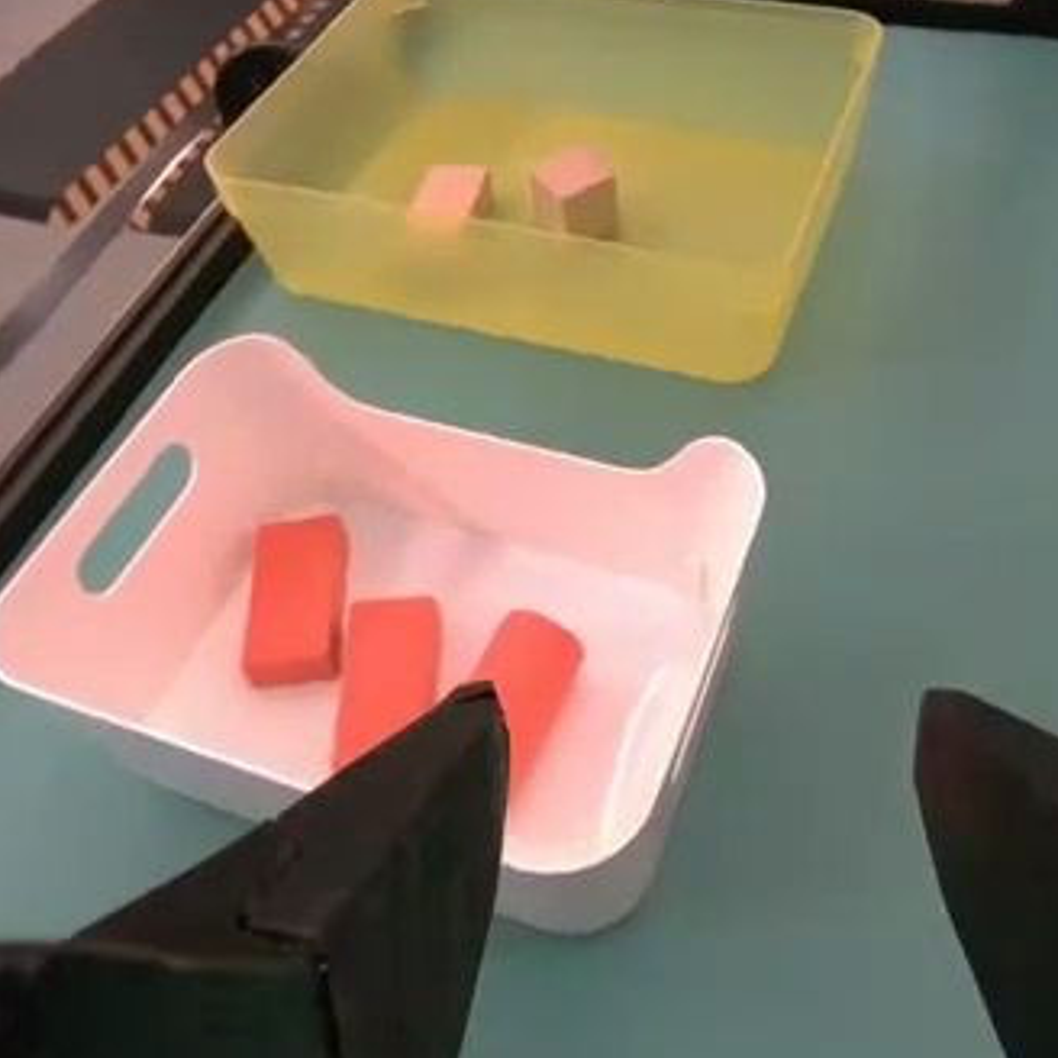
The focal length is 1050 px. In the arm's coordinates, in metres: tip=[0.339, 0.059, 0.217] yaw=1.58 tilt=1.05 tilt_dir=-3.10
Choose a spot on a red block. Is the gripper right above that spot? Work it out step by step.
Red block: at (301, 549)
Spot straight below the gripper: below the picture
Gap right in the picture ≈ -0.135 m
Gap up in the picture ≈ 0.183 m
Picture right, in the arm's axes = (cos(yaw), sin(yaw)) = (cos(1.58), sin(1.58)) = (-0.009, 1.000)
Picture up, in the arm's axes = (-sin(yaw), cos(yaw)) = (-1.000, -0.009)
Move = gap right × picture right + gap up × picture up = -0.135 × (-0.009, 1.000) + 0.183 × (-1.000, -0.009) = (-0.182, -0.137) m
Goal = tip + move = (0.339, 0.059) + (-0.182, -0.137) = (0.157, -0.078) m
Distance to move = √((-0.182)² + (-0.137)²) = 0.228 m
Lined up (within 0.02 m)? 0.228 ≥ 0.02, so no
